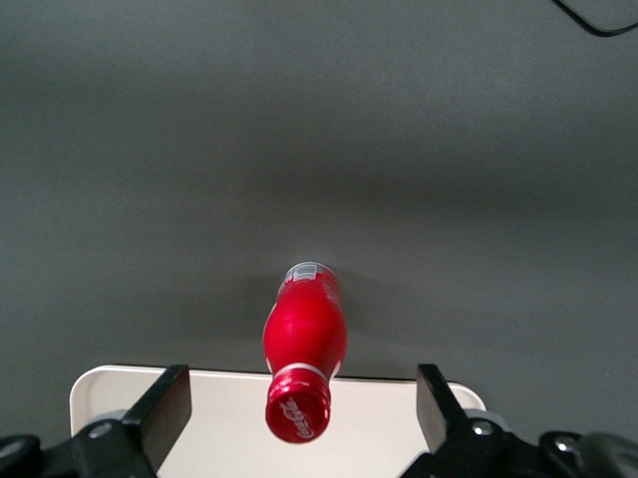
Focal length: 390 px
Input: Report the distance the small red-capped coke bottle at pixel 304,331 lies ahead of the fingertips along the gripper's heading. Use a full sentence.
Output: Counting only the direction the gripper points, the small red-capped coke bottle at pixel 304,331 is ahead of the jaw tips by 4.8 cm.
